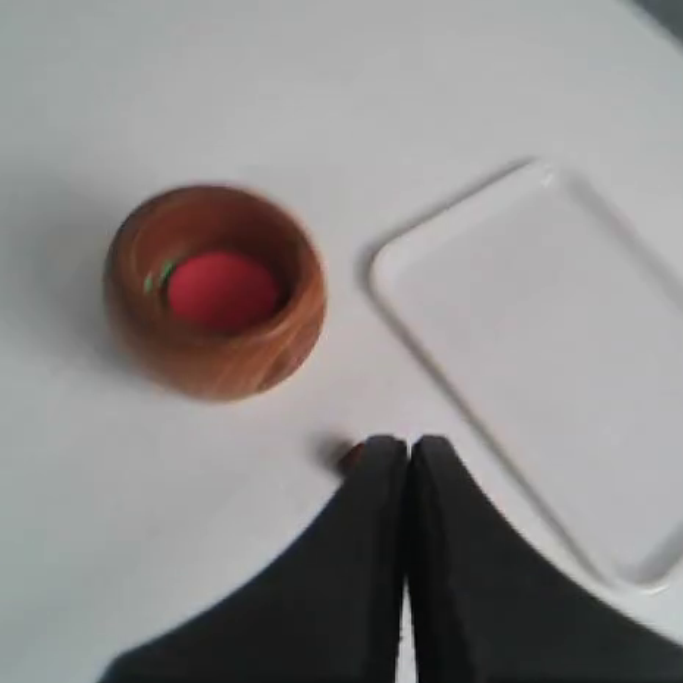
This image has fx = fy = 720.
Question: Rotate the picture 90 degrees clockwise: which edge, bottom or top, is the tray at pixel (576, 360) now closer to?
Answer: bottom

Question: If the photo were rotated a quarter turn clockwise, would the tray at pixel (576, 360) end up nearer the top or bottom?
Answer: bottom

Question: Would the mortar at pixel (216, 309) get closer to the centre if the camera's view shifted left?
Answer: yes

